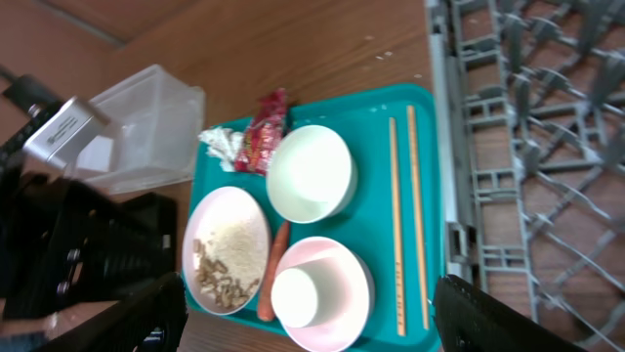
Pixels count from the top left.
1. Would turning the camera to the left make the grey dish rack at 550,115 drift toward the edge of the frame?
yes
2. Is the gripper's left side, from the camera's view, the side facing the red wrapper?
yes
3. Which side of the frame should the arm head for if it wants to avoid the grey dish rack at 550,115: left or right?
left
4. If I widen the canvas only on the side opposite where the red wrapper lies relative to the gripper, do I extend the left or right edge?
right
